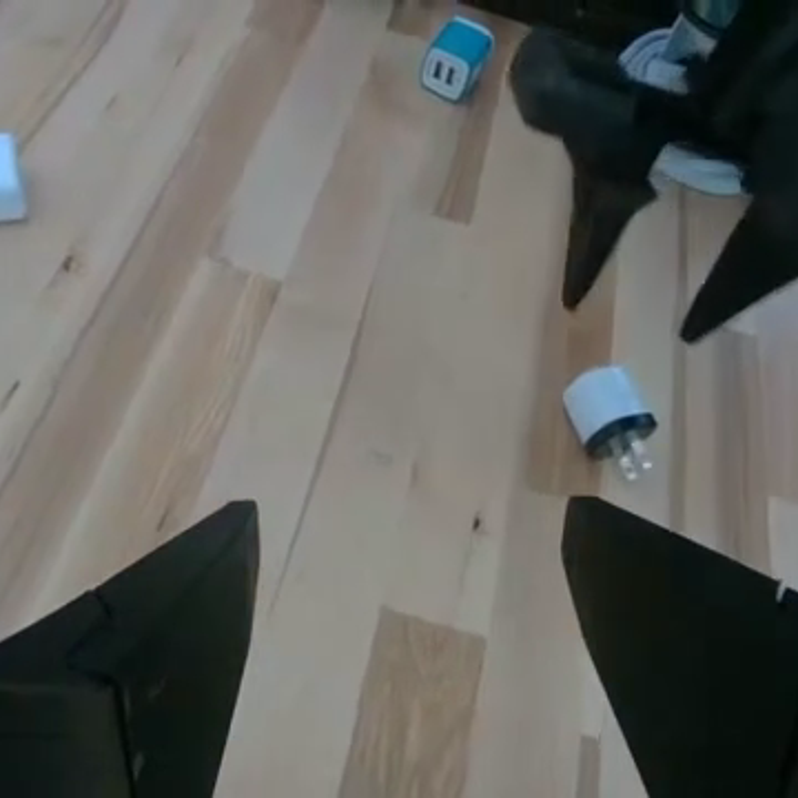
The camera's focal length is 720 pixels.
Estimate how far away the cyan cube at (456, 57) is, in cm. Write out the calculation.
Real size ≈ 3.6 cm
Edge pixels: (429, 44), (480, 70)
Apparent size = √((480 - 429)² + (70 - 44)²) = 57 px
Distance from the camera = focal length × real size / apparent size = 720 × 3.6 / 57 = 45.5 cm
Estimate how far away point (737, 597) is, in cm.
7.2
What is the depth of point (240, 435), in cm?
32.7
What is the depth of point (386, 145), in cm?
43.8
